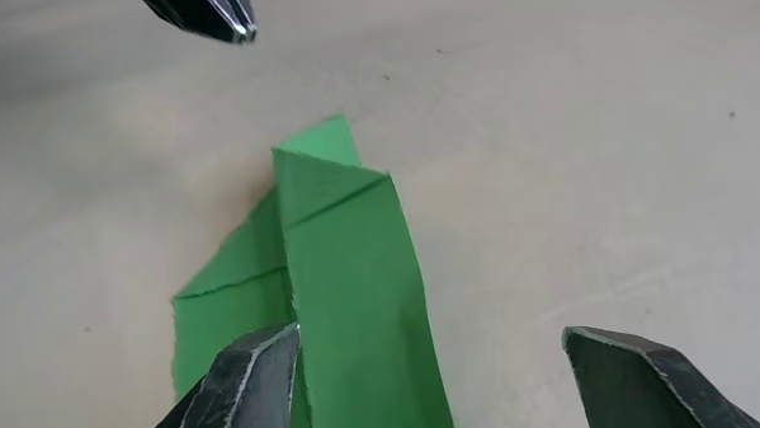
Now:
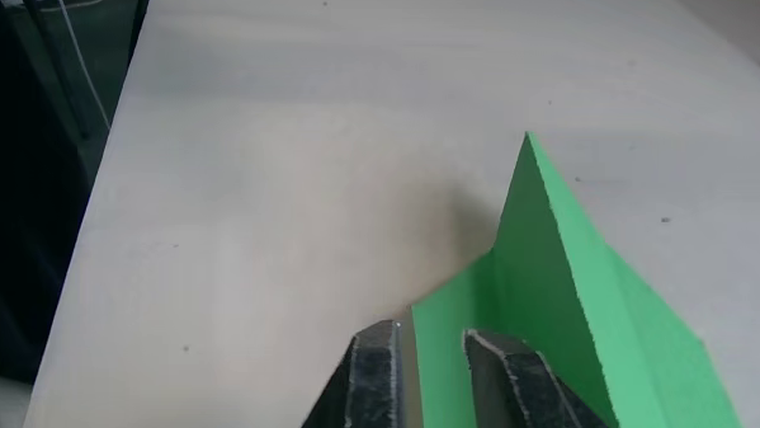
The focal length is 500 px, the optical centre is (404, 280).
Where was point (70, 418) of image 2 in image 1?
out of view
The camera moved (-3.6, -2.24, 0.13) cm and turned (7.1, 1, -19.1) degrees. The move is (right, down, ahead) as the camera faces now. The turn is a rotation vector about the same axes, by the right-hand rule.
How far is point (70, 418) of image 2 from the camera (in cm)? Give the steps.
Match in image 1: out of view, so can't triangulate
Depth ≈ 12.3 cm
